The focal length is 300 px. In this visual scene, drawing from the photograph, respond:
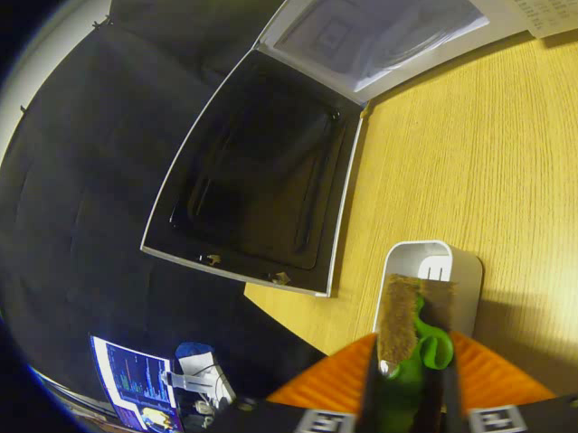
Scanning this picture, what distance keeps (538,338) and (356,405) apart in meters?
0.153

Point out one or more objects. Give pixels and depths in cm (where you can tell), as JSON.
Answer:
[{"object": "white rectangular container", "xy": [458, 262], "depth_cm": 17.4}, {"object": "food", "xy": [417, 352], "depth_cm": 9.9}, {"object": "microwave door", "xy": [254, 172], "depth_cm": 36.0}, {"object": "lit screen", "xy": [137, 384]}]

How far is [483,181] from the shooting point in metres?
0.217

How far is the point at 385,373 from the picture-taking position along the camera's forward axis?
0.099 meters

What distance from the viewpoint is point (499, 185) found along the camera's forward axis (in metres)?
0.199

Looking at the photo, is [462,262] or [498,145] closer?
[462,262]

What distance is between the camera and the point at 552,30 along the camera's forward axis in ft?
0.475

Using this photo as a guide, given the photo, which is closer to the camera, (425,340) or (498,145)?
(425,340)

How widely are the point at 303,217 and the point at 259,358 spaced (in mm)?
1063

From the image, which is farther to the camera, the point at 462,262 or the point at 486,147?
the point at 486,147

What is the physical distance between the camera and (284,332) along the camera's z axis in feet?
3.917

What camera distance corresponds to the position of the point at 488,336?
167 mm

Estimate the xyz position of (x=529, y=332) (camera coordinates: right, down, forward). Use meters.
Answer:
(0.153, 0.095, 0.136)

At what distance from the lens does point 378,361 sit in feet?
0.345

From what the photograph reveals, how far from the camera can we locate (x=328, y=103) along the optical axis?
44.2 cm

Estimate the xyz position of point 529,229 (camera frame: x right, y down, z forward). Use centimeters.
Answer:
(17.0, 1.1, 16.1)

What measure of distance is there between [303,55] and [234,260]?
35.6 cm

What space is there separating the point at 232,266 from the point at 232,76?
282 millimetres
